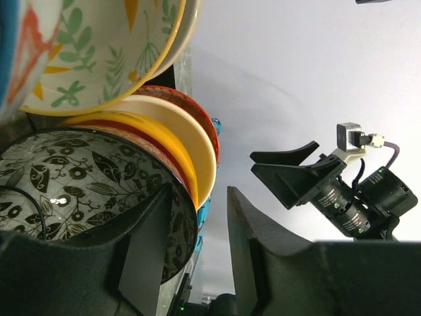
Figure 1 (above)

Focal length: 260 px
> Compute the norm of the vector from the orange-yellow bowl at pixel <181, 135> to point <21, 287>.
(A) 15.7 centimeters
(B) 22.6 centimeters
A
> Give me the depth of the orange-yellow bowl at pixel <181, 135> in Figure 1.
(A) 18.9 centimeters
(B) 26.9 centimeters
A
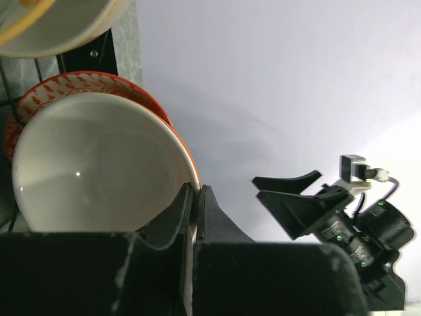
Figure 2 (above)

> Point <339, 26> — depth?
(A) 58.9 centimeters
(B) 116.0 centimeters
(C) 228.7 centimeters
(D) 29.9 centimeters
A
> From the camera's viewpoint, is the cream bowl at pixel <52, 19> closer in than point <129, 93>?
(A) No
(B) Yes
B
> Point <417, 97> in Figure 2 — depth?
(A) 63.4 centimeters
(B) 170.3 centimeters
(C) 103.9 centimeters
A
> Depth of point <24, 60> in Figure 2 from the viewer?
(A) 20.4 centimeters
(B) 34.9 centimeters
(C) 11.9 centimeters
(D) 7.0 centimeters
A
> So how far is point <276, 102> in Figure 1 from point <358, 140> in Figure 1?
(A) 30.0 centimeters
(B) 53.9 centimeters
A
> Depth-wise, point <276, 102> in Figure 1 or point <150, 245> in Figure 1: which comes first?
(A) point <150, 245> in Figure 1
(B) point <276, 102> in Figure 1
A
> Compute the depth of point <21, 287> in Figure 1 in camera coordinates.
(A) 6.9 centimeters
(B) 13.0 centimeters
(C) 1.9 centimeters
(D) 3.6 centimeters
D
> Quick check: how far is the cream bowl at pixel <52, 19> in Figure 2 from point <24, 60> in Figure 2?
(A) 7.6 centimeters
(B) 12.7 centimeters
B
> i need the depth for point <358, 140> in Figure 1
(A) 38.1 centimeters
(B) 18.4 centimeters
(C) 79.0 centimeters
A
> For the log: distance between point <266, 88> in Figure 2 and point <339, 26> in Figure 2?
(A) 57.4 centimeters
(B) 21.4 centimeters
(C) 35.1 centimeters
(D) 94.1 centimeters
B
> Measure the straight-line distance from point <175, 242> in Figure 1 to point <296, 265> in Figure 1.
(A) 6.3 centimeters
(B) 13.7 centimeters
B
